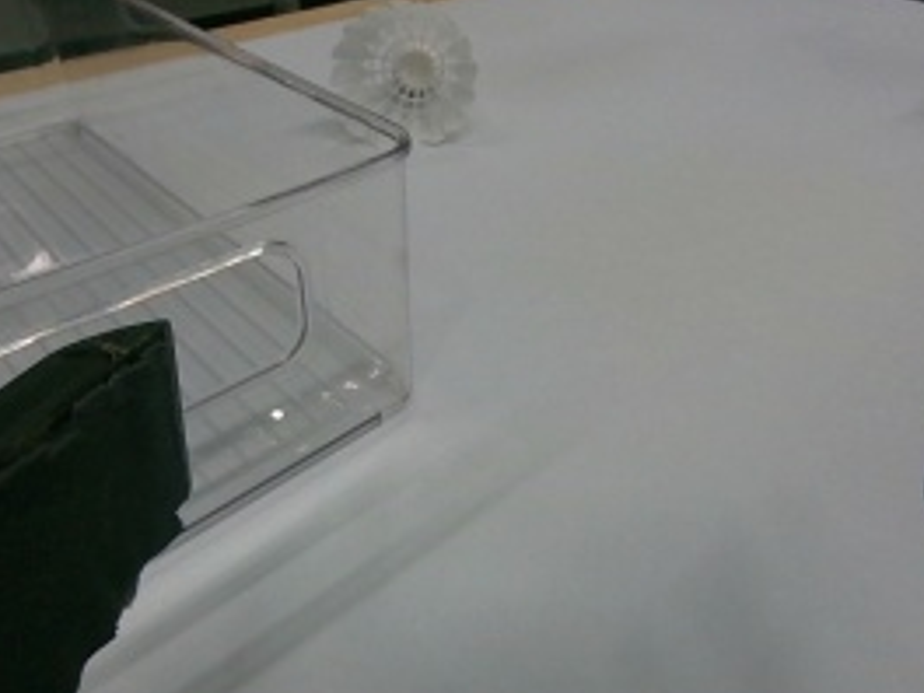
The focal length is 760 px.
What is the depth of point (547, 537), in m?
0.182
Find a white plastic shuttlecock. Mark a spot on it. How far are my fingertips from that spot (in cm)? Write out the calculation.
Where the fingertips would meet: pixel (551, 376), depth ≈ 11.4 cm
White plastic shuttlecock: pixel (407, 68), depth ≈ 34.9 cm
Ahead = object depth - fingertip depth = 34.9 - 11.4 = 23.5 cm
Right of the fingertips ≈ -4.6 cm
Down from the fingertips ≈ -12.6 cm
Total distance = √(ahead² + right² + down²) = √(23.5² + (-4.6)² + (-12.6)²) = 27.1 cm
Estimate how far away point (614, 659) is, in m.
0.159
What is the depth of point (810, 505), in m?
0.192
